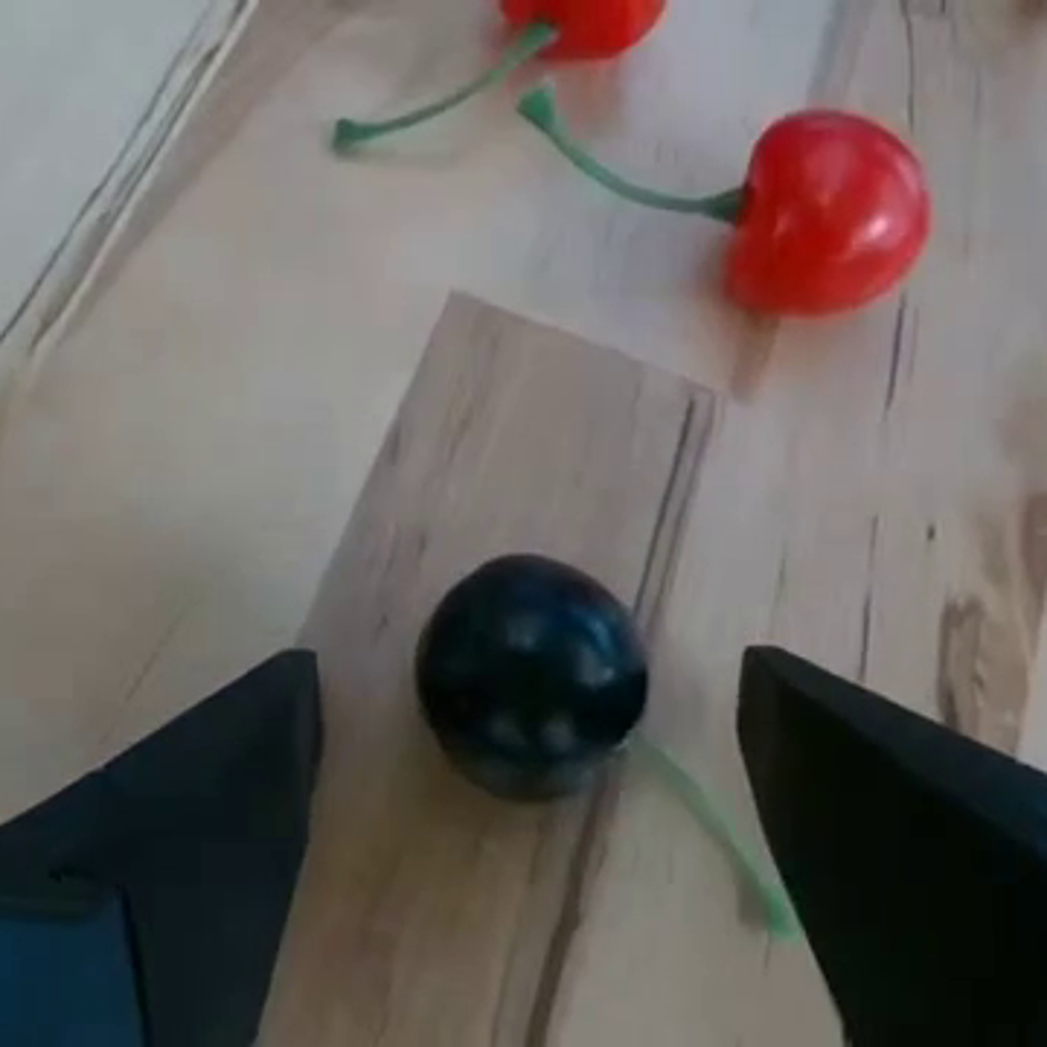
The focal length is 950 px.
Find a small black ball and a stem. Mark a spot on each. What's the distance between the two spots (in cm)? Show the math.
Small black ball: at (533, 655), depth ≈ 9.5 cm
Stem: at (527, 47), depth ≈ 13.4 cm
Gap in the image plane ≈ 8.1 cm
Depth gap = 13.4 - 9.5 = 3.9 cm
Total distance = √(gap in the image plane² + depth gap²) = √(8.1² + 3.9²) = 9.0 cm
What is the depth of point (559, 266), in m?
0.131
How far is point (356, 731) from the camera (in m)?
0.109
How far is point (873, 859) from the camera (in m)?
0.077
